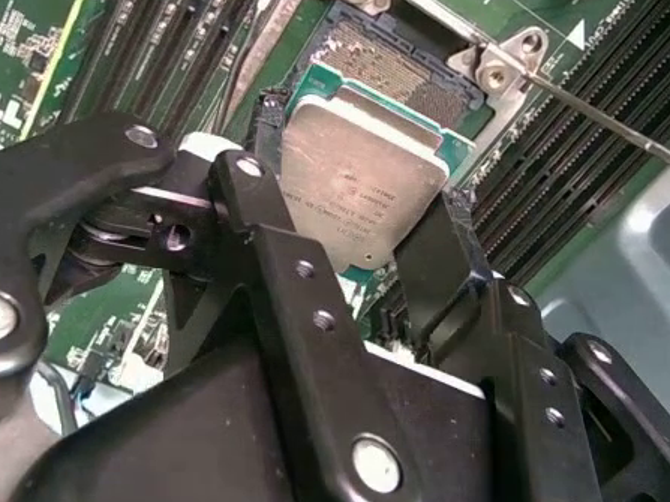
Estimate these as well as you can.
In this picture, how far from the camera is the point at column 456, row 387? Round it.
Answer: 10 cm
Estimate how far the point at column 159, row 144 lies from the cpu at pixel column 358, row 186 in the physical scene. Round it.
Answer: 6 cm
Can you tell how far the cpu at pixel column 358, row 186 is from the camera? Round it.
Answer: 15 cm
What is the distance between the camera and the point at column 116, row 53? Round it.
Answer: 16 cm
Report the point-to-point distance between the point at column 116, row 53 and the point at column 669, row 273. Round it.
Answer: 17 cm
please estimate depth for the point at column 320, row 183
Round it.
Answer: 15 cm
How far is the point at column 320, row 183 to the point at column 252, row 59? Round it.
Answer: 4 cm
